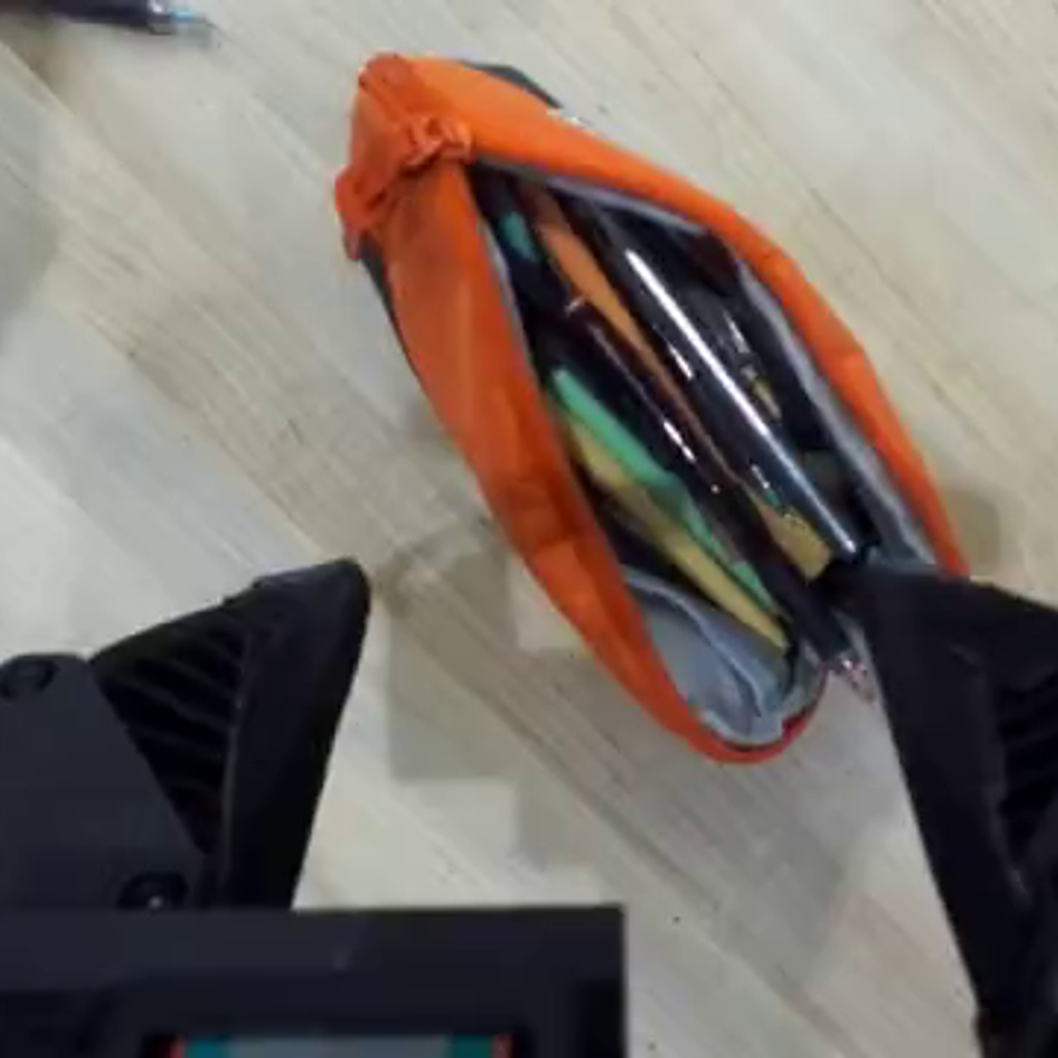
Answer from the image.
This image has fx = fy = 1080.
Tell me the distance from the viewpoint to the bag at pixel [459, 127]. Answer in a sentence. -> In this image, the depth of the bag at pixel [459, 127] is roughly 0.26 metres.
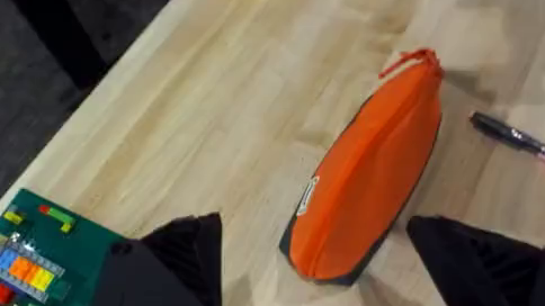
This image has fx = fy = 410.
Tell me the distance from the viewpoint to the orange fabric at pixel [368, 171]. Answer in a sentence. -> In this image, the depth of the orange fabric at pixel [368, 171] is roughly 0.33 metres.
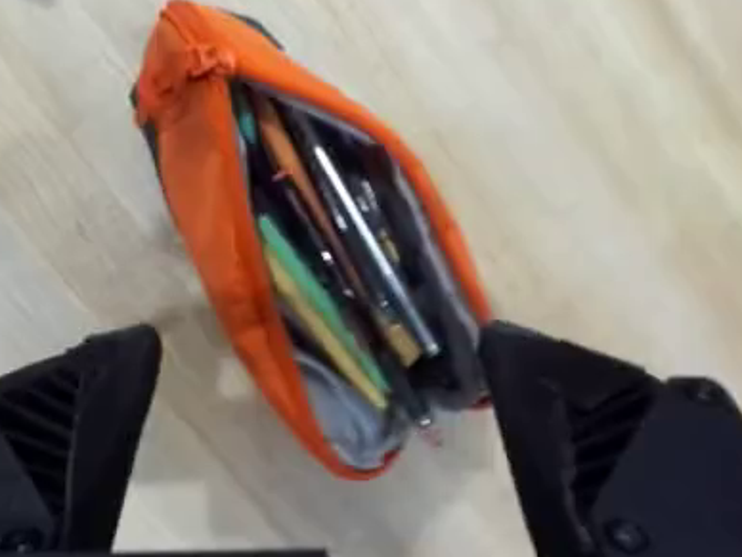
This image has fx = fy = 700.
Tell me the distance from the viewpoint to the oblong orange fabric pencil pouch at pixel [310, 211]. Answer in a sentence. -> In this image, the depth of the oblong orange fabric pencil pouch at pixel [310, 211] is roughly 0.33 metres.
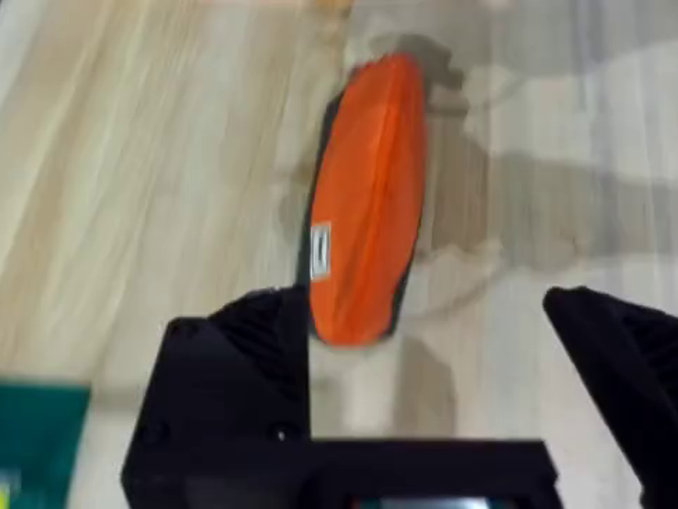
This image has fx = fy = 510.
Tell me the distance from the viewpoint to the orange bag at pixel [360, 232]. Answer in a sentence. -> In this image, the depth of the orange bag at pixel [360, 232] is roughly 0.32 metres.
